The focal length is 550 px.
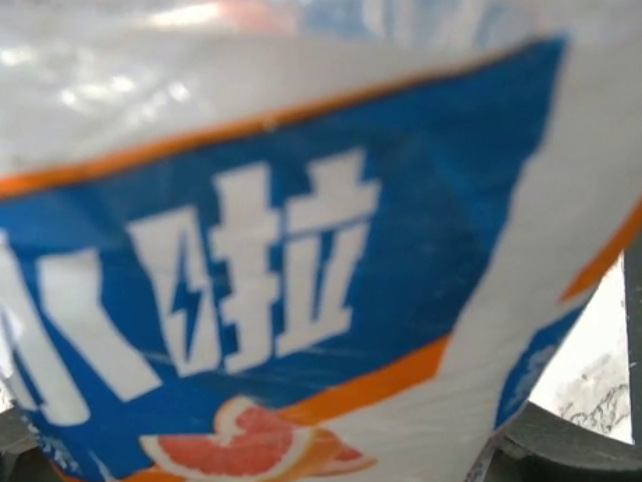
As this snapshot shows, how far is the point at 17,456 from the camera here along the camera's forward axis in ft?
0.225

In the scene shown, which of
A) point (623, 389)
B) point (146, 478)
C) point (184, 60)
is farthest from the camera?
point (623, 389)

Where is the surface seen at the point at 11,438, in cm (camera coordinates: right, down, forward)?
(-4.4, 2.8, 7.5)

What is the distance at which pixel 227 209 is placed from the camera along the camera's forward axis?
4.5cm

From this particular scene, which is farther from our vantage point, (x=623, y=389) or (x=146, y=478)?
(x=623, y=389)

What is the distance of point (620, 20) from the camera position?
0.042 meters

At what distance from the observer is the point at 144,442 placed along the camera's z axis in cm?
5.9

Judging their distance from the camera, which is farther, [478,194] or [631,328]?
[631,328]

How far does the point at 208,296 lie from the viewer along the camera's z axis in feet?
0.161

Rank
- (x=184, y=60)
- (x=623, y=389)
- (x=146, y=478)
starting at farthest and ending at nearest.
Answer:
(x=623, y=389)
(x=146, y=478)
(x=184, y=60)

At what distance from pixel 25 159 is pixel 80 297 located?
0.013 m

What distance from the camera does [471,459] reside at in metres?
0.068

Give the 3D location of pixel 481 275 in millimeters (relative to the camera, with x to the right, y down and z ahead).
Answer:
(15, 3, 50)

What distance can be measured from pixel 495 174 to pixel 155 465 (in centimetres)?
4.9

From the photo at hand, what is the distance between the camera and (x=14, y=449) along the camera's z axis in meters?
0.071

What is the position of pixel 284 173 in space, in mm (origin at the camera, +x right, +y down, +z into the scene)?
(-3, -5, 44)

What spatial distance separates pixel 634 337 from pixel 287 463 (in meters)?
0.225

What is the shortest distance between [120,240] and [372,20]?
2.7cm

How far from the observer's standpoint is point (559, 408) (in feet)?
0.756

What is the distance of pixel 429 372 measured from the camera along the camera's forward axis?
5.6 cm

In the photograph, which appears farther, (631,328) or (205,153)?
(631,328)

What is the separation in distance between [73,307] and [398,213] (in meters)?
0.031

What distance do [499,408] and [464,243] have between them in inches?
1.02
